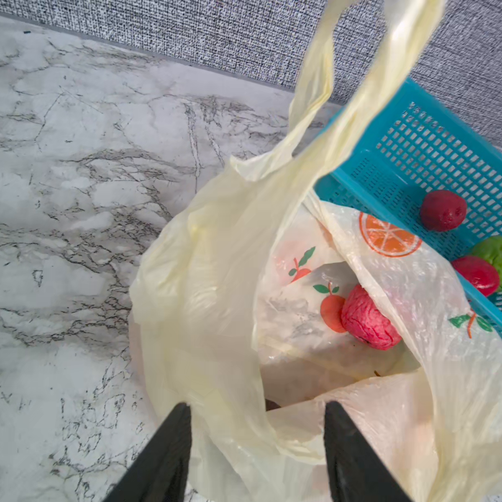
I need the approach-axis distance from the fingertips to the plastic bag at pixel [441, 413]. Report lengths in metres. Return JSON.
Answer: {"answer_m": 0.080}
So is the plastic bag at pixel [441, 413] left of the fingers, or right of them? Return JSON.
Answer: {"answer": "right"}
